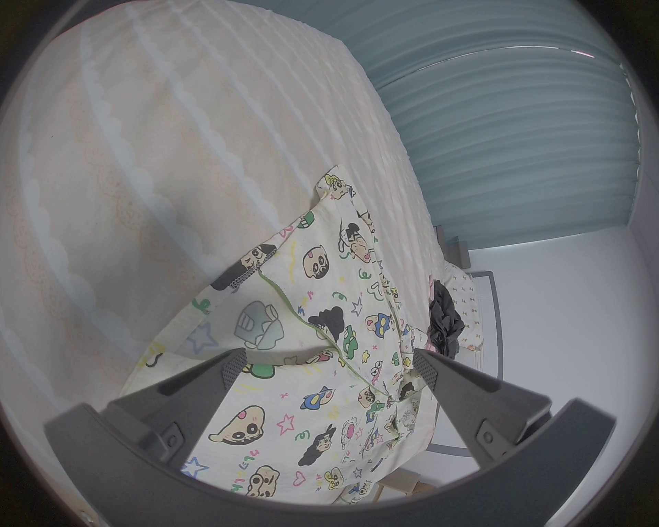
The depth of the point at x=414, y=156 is 1089 mm.
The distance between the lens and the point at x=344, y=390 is 206 mm.
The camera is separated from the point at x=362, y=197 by 323 mm.
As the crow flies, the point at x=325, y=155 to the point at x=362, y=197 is 110 mm.
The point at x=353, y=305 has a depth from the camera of 241 mm.
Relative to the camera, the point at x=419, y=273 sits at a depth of 600 mm.
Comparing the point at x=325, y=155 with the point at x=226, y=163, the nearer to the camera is the point at x=226, y=163.
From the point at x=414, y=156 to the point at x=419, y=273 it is 984 mm.
